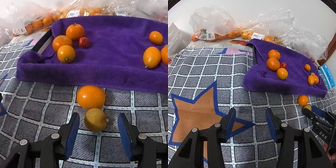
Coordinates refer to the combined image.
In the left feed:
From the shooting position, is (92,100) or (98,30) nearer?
(92,100)

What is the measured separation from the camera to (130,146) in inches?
2.52

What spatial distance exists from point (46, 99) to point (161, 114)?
6.83 inches

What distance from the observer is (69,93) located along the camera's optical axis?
164 mm

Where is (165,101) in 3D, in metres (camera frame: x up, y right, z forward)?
(-0.024, 0.117, 0.124)

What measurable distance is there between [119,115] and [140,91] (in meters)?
0.061

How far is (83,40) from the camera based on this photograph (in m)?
0.206

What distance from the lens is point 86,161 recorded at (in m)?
0.104

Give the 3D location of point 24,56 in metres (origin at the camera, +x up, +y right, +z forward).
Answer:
(0.055, -0.119, 0.189)

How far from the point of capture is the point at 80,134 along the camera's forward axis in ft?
0.411

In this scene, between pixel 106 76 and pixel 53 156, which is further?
pixel 106 76

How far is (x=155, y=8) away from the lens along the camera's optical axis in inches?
7.92

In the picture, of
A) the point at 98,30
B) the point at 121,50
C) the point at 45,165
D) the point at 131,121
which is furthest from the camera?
the point at 98,30

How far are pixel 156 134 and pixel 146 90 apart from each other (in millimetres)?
64

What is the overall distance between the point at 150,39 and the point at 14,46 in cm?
42.1

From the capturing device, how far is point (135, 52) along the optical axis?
7.33 inches

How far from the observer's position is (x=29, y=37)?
34.0cm

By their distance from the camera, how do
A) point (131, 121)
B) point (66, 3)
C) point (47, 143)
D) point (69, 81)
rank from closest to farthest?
point (47, 143) → point (131, 121) → point (69, 81) → point (66, 3)

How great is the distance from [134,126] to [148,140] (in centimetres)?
2.1

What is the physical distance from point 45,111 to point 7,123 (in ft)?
0.262

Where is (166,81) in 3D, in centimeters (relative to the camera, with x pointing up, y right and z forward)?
(0.4, 10.9, 11.5)

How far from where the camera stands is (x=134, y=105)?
0.135 metres

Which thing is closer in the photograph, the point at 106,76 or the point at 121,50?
the point at 106,76
